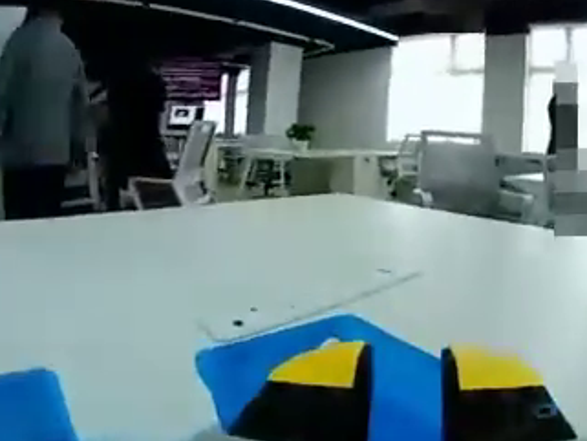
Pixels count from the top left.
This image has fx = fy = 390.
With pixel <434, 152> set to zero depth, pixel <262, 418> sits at -76 inches.
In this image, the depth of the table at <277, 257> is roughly 23 inches.
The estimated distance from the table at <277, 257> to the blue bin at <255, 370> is 14 inches.
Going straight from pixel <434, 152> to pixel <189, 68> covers 84 inches.
